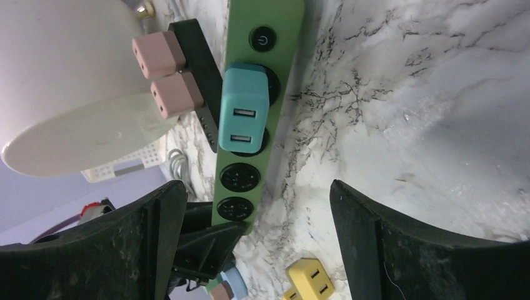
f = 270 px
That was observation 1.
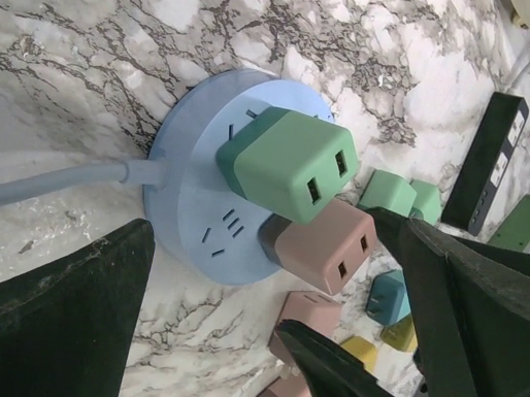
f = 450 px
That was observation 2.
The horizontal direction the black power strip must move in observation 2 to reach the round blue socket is left.
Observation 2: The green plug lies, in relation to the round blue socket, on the right side of it in the image.
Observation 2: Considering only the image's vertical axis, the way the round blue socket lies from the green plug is down.
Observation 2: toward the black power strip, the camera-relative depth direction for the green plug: farther
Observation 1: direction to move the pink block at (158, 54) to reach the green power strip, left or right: right
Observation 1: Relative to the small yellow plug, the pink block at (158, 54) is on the left in the image.
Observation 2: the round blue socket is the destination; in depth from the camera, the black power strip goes closer
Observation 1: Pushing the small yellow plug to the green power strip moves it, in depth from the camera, closer
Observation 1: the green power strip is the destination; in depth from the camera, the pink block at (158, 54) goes closer
